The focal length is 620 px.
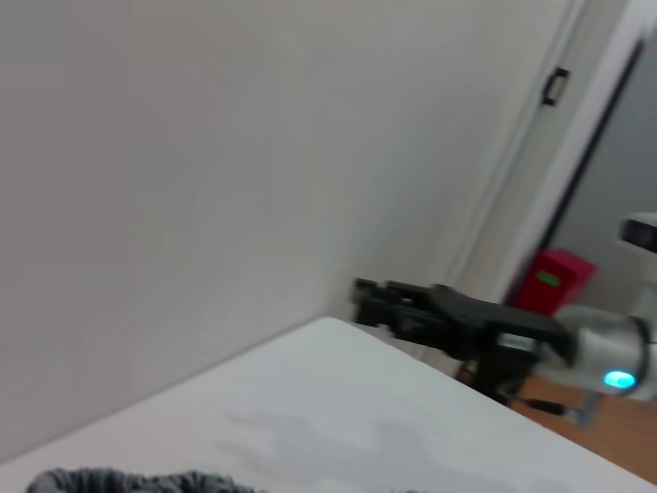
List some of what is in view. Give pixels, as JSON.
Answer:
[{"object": "waistband", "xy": [124, 481]}]

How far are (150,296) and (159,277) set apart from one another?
0.016 m

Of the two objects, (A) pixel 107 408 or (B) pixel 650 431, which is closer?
(A) pixel 107 408

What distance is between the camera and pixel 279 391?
620 millimetres

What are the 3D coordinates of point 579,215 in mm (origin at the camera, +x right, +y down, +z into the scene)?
(910, -123, 2233)

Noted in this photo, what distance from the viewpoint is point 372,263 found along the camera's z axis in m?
0.862

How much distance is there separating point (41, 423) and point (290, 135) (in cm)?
29.8

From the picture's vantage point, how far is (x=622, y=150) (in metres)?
2.139

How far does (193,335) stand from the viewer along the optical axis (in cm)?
56.1

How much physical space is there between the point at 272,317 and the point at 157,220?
251 millimetres

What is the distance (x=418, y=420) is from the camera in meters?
0.660

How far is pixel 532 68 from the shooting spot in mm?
1083

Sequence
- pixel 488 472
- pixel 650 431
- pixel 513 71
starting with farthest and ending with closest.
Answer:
pixel 650 431 → pixel 513 71 → pixel 488 472

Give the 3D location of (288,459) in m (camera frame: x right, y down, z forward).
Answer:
(-0.028, 0.177, 0.528)

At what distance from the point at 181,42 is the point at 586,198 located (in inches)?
81.93

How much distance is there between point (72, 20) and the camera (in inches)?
12.96

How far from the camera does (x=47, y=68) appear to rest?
13.00 inches

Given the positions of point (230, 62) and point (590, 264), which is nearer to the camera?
point (230, 62)
